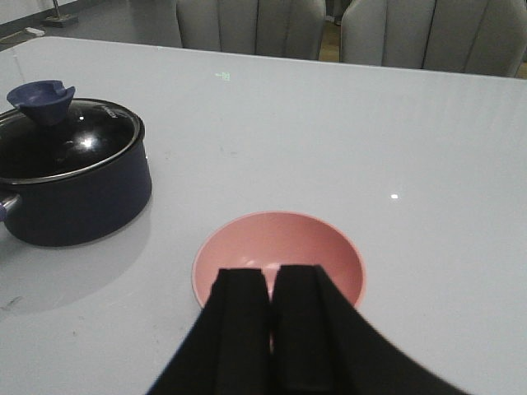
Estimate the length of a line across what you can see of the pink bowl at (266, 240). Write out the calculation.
True span ≈ 13.3 cm
Opposite edges: (195, 258), (361, 258)
Apparent span = 361 - 195 = 166 px
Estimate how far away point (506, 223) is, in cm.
43.8
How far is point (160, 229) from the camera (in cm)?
43.8
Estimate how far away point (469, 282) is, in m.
0.375
